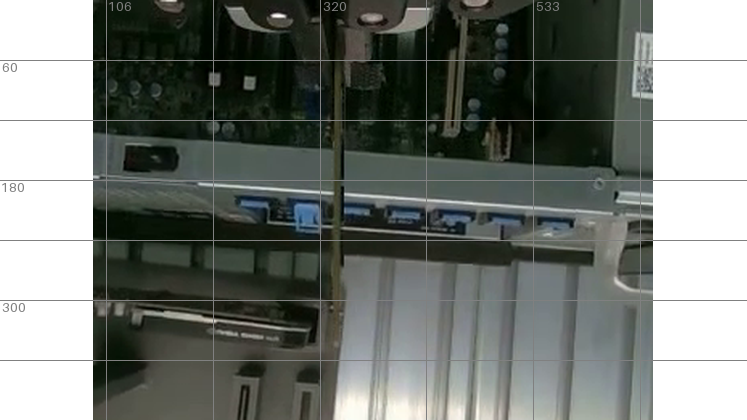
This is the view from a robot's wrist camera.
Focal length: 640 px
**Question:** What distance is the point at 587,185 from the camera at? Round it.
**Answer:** 24 centimetres

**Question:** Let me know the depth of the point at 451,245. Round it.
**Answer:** 39 centimetres

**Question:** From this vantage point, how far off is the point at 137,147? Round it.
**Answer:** 23 centimetres

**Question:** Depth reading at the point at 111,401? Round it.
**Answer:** 38 centimetres

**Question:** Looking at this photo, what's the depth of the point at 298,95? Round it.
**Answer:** 39 centimetres

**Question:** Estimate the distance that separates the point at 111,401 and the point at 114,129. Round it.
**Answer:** 17 centimetres

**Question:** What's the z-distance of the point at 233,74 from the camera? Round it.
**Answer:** 38 centimetres

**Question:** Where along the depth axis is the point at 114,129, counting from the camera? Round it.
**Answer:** 38 centimetres

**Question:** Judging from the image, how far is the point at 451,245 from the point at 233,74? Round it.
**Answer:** 16 centimetres

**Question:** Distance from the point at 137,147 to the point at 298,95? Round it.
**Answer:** 17 centimetres

